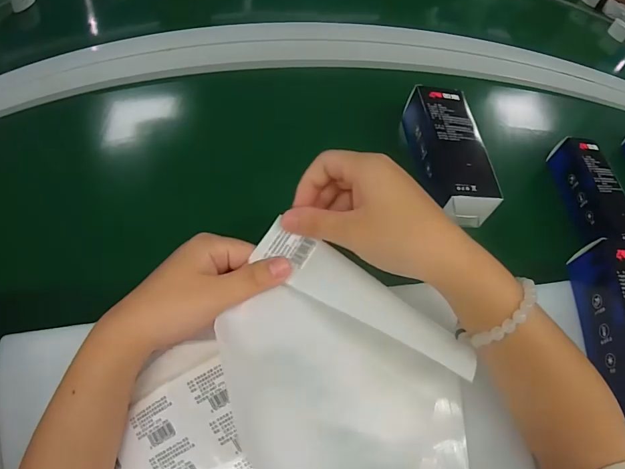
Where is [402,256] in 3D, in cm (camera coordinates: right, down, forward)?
(5.5, 1.3, 24.7)

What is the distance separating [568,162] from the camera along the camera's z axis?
0.47 meters

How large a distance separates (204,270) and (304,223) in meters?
0.07

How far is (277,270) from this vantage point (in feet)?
0.88

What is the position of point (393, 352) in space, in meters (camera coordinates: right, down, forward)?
(0.059, 0.086, 0.289)

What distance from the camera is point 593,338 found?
305 millimetres

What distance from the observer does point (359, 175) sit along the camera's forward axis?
26.0 cm

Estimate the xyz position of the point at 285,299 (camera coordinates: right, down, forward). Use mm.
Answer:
(-19, 45, 284)

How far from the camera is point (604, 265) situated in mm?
300

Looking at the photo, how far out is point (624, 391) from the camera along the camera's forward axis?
0.835 ft

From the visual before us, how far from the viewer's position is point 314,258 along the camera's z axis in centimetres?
28.5

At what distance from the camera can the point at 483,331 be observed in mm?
232

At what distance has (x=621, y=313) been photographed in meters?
0.28
